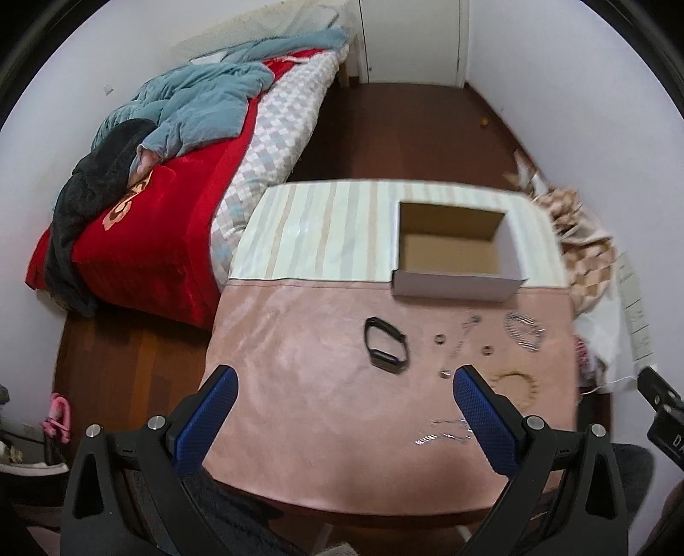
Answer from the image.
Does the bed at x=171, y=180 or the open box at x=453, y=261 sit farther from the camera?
The bed.
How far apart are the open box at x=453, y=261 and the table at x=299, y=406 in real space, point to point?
~30.2 centimeters.
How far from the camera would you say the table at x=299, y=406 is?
~30.7 centimeters.
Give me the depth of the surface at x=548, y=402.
~25.9 centimeters.
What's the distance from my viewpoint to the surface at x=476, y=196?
~43.0 centimeters.
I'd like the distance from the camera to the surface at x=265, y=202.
~48.1 centimeters.
